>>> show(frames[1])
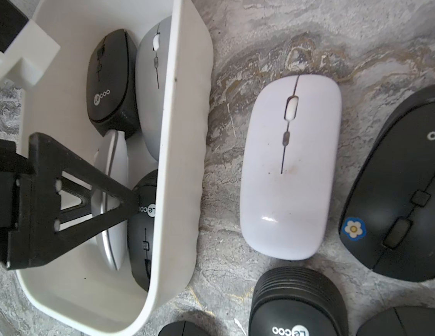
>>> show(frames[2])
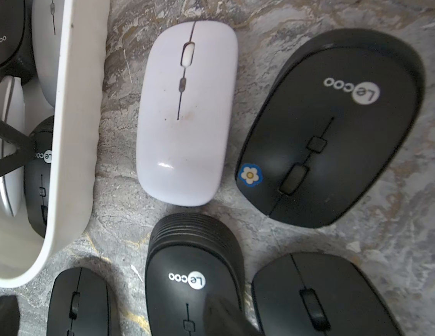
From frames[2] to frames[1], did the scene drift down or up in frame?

Down.

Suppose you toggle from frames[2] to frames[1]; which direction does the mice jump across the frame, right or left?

Right.

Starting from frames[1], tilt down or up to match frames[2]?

Down.

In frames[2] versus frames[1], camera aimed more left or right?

Right.

